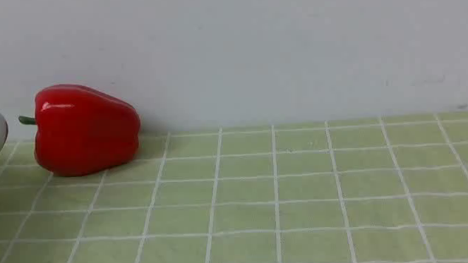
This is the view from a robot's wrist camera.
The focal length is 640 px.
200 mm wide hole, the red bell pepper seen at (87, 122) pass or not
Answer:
Yes
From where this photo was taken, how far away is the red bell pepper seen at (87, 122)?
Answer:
The depth is 489 mm.
